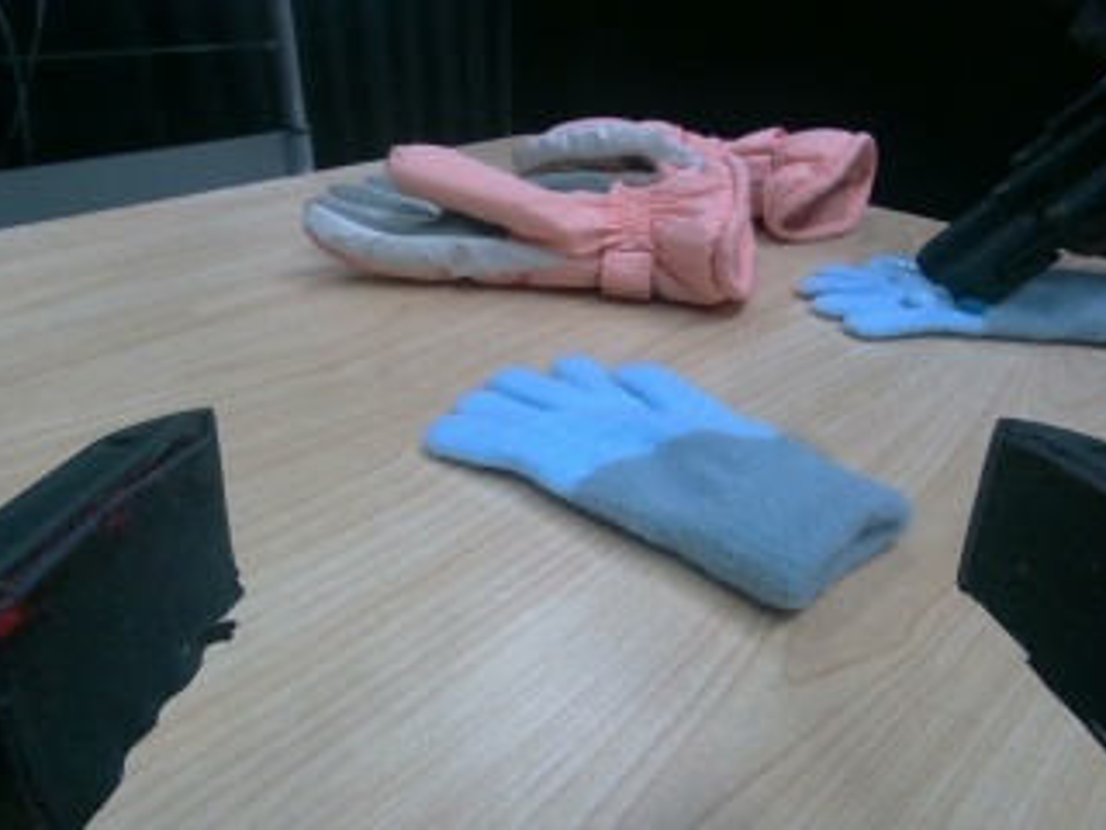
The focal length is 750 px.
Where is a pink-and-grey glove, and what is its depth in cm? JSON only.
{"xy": [451, 219], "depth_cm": 34.7}
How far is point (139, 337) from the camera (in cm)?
30.8
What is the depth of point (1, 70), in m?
1.349
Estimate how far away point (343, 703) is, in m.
0.157
